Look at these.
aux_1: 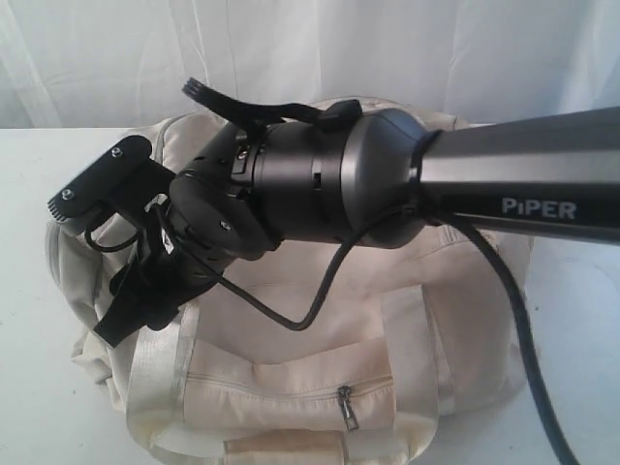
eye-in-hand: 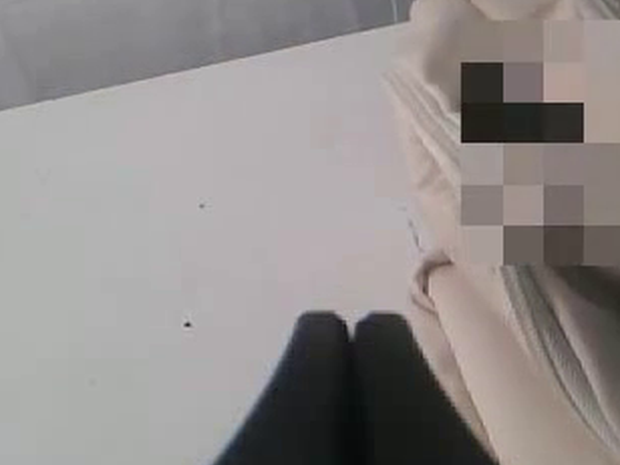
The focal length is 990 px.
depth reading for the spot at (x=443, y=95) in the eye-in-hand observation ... 36.4cm
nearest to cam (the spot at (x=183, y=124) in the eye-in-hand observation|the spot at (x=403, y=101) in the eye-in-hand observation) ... the spot at (x=403, y=101) in the eye-in-hand observation
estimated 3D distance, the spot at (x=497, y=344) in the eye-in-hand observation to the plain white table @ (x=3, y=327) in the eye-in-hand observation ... 27.7cm
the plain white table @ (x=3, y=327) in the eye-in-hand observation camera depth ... 56.4cm
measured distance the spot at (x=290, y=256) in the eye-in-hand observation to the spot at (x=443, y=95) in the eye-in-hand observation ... 21.9cm
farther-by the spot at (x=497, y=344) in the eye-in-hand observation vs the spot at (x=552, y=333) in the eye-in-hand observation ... 14.6cm
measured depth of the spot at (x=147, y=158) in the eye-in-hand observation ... 67.1cm
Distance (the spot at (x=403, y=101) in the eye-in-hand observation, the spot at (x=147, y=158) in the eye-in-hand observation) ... 31.9cm
